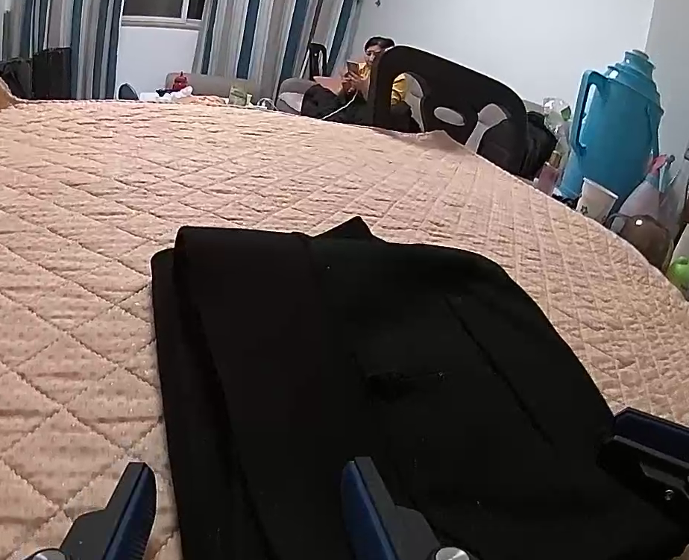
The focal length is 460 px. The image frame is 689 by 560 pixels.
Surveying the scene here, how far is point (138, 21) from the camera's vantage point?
11.025 ft

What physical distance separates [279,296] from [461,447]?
3.43 inches

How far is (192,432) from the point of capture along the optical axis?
5.04 inches

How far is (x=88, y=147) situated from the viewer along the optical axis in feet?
1.209

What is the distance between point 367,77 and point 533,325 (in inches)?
100.20

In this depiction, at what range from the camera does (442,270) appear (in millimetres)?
232

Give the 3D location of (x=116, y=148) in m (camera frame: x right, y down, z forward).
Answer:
(-0.202, -0.129, 0.376)

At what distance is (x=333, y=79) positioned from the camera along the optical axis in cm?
294.4

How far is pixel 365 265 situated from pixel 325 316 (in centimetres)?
4.9

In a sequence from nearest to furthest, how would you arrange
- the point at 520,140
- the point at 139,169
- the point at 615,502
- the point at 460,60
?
the point at 615,502 < the point at 139,169 < the point at 520,140 < the point at 460,60

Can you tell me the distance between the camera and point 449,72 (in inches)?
32.62

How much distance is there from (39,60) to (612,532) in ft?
13.435

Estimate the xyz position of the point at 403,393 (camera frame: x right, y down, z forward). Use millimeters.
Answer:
(21, 38, 155)

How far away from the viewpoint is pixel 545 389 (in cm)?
18.4

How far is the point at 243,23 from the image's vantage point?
3.763 m

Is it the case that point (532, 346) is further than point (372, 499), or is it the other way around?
point (532, 346)

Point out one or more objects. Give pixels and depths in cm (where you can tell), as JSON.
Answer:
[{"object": "person", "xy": [373, 63]}, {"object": "black pants", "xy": [369, 376], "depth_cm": 15.6}, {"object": "blue thermos", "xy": [619, 130]}]
